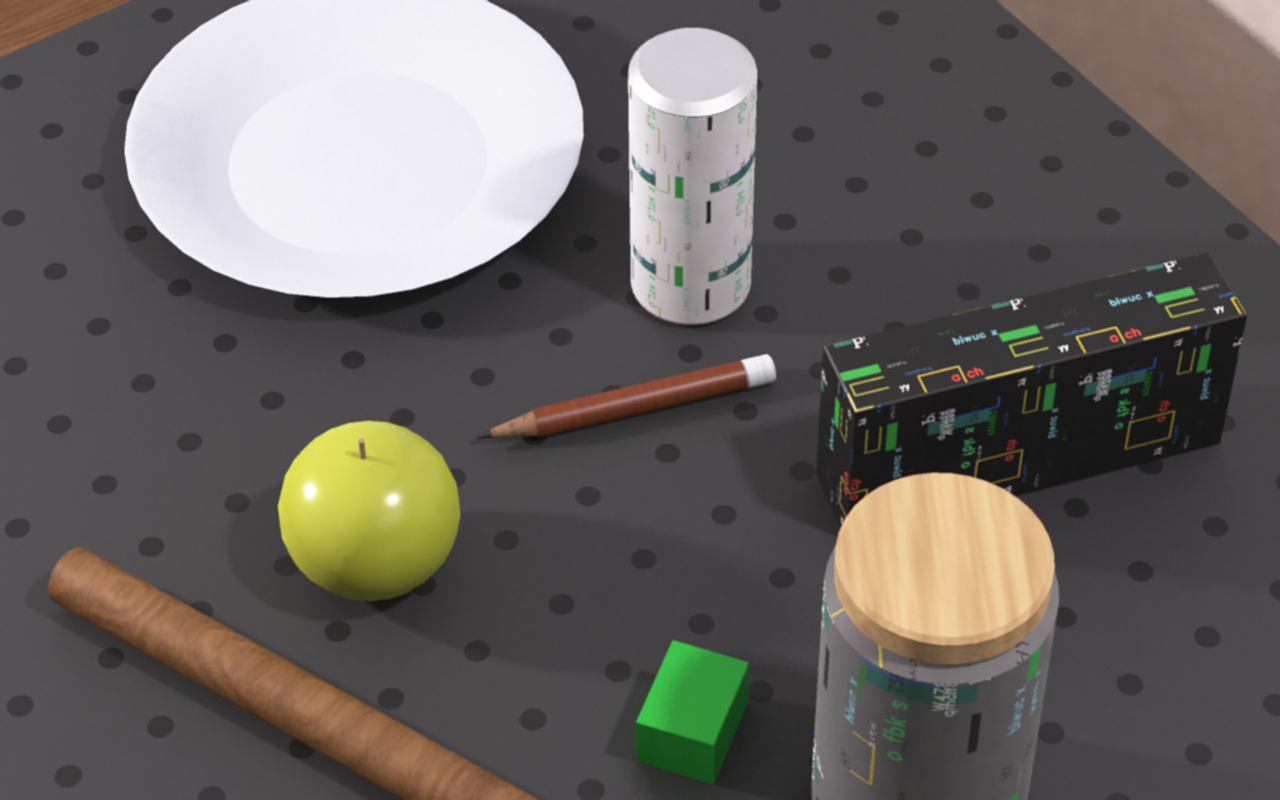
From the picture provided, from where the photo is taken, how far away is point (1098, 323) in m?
1.238

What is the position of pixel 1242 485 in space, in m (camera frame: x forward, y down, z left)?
(1.288, 0.036, -0.253)

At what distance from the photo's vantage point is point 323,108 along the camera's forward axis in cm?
143.6

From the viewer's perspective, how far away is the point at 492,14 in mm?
1450

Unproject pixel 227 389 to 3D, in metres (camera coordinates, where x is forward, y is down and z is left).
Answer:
(1.327, -0.005, 0.178)

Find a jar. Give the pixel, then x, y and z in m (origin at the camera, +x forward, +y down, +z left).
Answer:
[934,645], at (1.047, 0.084, -0.101)

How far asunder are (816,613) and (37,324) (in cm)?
37.4

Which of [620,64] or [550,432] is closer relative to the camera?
[550,432]

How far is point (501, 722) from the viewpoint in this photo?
1.211m

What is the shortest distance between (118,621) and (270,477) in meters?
0.106

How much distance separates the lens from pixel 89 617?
4.033ft

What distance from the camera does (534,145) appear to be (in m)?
1.405

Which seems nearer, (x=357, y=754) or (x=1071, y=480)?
(x=357, y=754)

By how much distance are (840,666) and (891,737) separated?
3.2 centimetres

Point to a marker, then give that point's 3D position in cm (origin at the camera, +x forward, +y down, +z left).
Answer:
(638, 399), at (130.7, 0.0, 0.1)

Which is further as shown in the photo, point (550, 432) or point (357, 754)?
point (550, 432)

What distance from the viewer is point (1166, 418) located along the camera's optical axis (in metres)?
1.276

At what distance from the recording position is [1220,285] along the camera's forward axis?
1.251 meters

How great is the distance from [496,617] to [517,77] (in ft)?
0.996
